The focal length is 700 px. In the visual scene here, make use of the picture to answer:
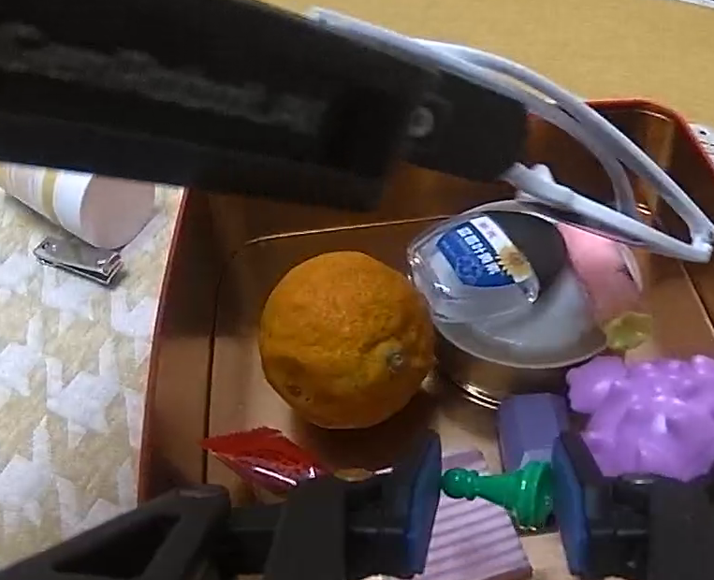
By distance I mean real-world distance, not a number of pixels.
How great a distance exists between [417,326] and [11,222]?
0.811 feet

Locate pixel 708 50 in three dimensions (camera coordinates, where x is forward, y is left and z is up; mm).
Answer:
(372, -211, 151)

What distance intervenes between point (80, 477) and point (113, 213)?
0.384 ft

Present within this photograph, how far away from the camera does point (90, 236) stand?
289 mm

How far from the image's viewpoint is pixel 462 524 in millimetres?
187

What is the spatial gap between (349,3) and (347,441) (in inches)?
12.90

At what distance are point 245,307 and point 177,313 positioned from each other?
5.8 cm

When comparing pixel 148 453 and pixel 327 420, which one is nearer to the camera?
pixel 148 453

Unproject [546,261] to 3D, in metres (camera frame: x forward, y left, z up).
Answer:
(0.219, -0.061, 0.009)

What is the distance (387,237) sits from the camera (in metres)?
0.277

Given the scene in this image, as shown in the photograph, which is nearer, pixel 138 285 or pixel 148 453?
pixel 148 453

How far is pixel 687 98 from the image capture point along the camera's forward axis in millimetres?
338

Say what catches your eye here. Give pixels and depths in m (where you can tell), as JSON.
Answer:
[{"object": "orange", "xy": [346, 338], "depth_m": 0.189}, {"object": "chess pawn", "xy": [503, 487]}, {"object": "purple toy", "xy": [658, 409], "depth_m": 0.164}, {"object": "clear cup", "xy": [480, 267]}]

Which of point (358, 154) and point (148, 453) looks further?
point (148, 453)

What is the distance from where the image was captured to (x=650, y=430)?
16.1cm

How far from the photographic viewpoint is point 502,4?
42.5 centimetres

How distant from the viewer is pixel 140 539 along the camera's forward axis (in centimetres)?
8.2

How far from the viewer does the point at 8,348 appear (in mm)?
277
